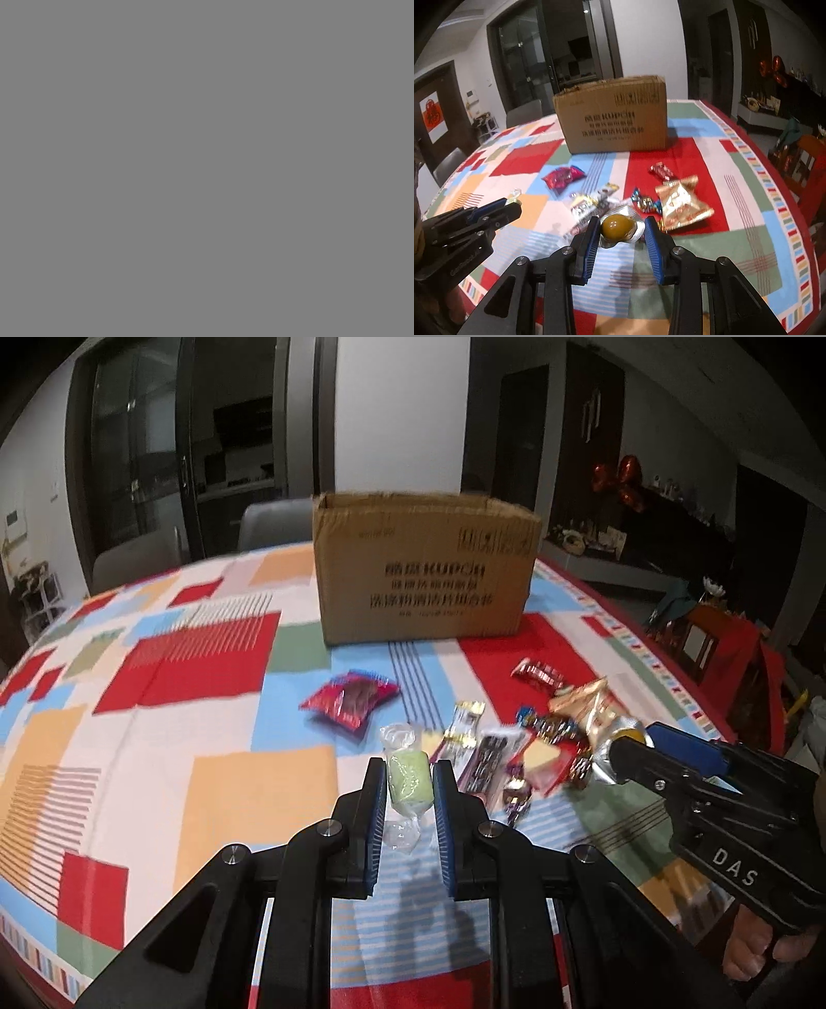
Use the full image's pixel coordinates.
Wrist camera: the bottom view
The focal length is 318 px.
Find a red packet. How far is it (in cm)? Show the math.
Pixel: (351, 698)
Opposite edges: (332, 679), (368, 716)
Size in the image = √((368 − 332)² + (716 − 679)²) = 52 px
Real size ≈ 4.5 cm
Depth = focal length × real size ÷ size in the image = 318 × 4.5 ÷ 52 = 27.5 cm
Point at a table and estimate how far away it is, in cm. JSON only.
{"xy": [155, 725], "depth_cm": 24.3}
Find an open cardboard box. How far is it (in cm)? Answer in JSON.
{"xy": [424, 570], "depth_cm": 29.7}
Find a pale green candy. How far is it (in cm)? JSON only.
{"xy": [407, 776], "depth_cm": 12.1}
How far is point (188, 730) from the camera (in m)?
0.244
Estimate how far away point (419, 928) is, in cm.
14.5
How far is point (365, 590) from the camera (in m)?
0.303
